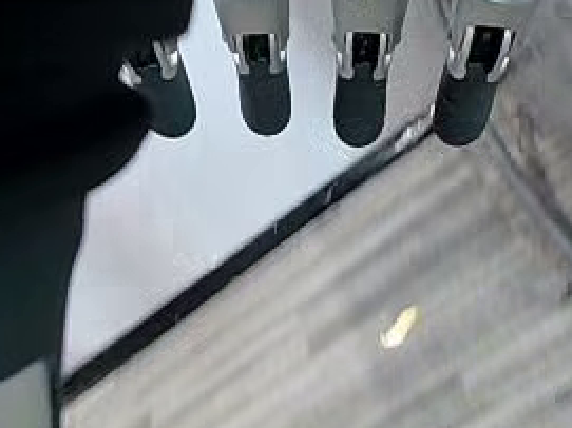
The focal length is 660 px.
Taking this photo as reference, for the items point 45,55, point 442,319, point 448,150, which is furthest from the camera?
point 448,150

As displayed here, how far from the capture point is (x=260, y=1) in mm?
148

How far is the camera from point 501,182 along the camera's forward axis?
0.890 m

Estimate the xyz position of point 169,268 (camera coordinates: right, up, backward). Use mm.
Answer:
(-191, -92, -1087)

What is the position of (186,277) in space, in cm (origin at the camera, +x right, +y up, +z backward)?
(-16.7, -10.8, -111.0)

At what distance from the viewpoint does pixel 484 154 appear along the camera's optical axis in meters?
0.936

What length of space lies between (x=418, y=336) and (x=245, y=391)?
11.21 inches

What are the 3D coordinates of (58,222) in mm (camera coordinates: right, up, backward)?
(-22, -1, -65)

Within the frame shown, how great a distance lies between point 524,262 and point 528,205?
7.6cm

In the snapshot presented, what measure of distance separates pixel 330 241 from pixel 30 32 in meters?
0.980

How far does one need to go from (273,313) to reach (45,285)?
3.157 feet

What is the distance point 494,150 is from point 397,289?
231 mm

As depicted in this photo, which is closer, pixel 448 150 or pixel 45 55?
pixel 45 55

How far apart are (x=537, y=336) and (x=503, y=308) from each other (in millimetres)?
57

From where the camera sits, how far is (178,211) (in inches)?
40.08

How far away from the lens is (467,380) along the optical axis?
762 mm

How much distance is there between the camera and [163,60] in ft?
0.455

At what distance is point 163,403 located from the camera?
1.058 metres

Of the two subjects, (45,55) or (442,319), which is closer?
(45,55)

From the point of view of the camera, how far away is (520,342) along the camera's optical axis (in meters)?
0.748

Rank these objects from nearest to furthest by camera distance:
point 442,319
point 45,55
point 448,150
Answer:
point 45,55
point 442,319
point 448,150

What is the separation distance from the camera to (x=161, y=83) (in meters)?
0.157
